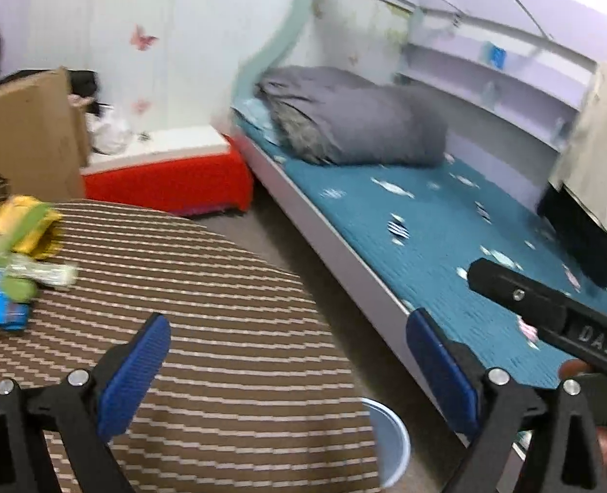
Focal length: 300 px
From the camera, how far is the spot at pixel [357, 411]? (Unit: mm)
around 192 mm

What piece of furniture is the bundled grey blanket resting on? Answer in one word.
Bed

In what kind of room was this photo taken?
A bedroom

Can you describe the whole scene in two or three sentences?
A gripper with blue pads reaches over a surface covered in brown fabric with pale stripes, where some colourful items sit at the left edge. Behind it, a bed with a teal patterned cover and a bundled grey blanket stands along the wall, with shelves above it. A red and white bench-like piece and a cardboard box are in the back left.

